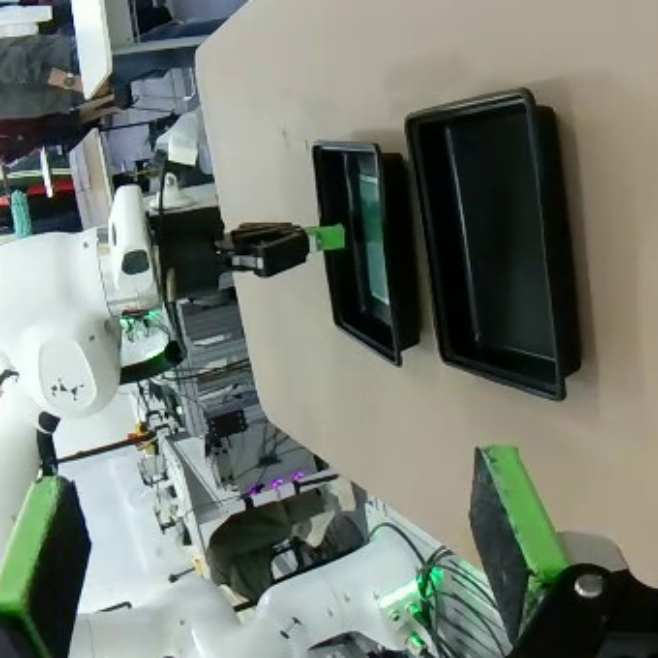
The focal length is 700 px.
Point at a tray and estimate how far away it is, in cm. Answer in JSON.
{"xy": [486, 157], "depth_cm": 46.1}
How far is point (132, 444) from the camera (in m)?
2.86
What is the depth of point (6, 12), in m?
3.87
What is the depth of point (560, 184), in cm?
40.1
